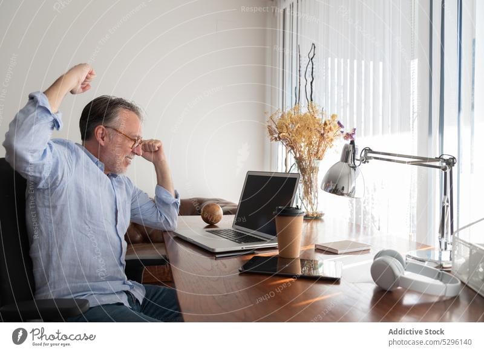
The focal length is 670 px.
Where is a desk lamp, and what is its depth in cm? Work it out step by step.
Position in the image: (355, 189)
Edge pixels: (342, 157), (453, 227)
Span in pixels = √((453 − 342)² + (227 − 157)²) = 131 px
Actual span ≈ 41.2 cm
Depth = focal length × actual span / span in pixels = 670 × 41.2 / 131 = 210.7 cm
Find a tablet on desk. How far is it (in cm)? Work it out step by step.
Position in the image: (294, 267)
Edge pixels: (239, 268), (342, 270)
Span in pixels = √((342 − 239)² + (270 − 268)²) = 103 px
Actual span ≈ 28.4 cm
Depth = focal length × actual span / span in pixels = 670 × 28.4 / 103 = 184.7 cm
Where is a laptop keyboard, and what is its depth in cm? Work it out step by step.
Position in the image: (235, 236)
Edge pixels: (207, 231), (263, 241)
Span in pixels = √((263 − 207)² + (241 − 231)²) = 57 px
Actual span ≈ 19.5 cm
Depth = focal length × actual span / span in pixels = 670 × 19.5 / 57 = 229.2 cm
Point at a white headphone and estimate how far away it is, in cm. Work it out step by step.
Position in the image: (397, 278)
Edge pixels: (371, 264), (460, 289)
Span in pixels = √((460 − 371)² + (289 − 264)²) = 92 px
Actual span ≈ 23.0 cm
Depth = focal length × actual span / span in pixels = 670 × 23.0 / 92 = 167.5 cm
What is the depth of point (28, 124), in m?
1.83
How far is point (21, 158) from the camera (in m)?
1.84
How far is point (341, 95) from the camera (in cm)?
370.7
